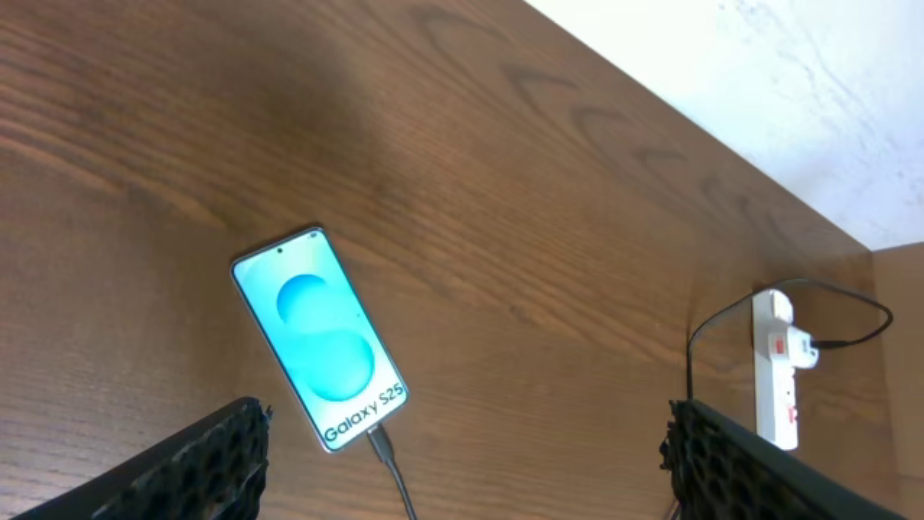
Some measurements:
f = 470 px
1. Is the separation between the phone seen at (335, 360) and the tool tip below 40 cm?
Yep
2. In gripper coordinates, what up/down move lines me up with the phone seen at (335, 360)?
13.5 cm down
